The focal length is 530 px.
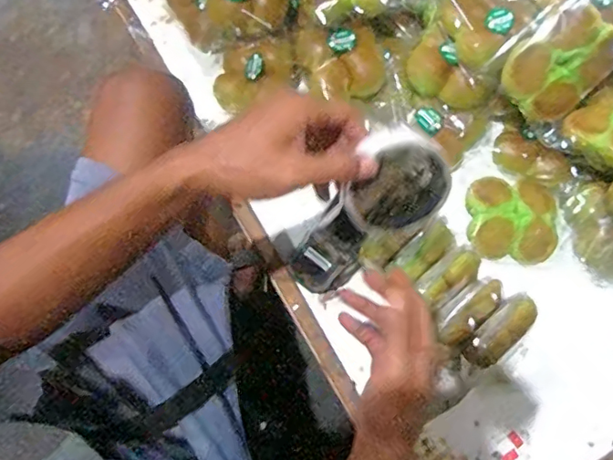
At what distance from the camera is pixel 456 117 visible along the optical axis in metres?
0.692

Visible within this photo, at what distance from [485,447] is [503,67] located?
472mm

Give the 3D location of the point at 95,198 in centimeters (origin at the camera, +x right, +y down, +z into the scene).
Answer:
(-15.1, -2.2, 37.8)

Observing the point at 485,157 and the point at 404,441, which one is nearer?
the point at 404,441

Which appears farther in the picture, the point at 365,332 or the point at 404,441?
the point at 365,332

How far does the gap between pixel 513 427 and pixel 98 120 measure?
0.609 m

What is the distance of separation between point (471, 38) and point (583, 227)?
26.9cm

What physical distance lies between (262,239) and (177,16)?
13.49 inches

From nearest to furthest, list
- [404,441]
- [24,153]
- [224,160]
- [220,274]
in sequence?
[224,160], [404,441], [220,274], [24,153]

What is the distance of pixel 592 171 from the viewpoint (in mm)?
683

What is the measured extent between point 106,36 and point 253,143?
765 millimetres

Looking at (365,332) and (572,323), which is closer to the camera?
(365,332)

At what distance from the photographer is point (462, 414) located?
26.47 inches

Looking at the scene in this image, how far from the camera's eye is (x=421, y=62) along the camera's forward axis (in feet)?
2.278

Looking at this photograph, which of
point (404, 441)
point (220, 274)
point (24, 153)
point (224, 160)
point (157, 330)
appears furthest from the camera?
point (24, 153)

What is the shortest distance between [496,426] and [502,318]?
168mm

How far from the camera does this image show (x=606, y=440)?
0.666m

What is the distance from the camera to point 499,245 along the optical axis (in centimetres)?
68.9

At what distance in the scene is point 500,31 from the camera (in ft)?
2.104

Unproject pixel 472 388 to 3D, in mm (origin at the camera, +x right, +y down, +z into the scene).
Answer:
(211, 202, 674)

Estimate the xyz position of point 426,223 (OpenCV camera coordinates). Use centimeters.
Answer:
(13.9, -0.8, 61.1)

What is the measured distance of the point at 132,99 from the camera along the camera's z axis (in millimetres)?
532

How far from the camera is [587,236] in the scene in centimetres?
64.7
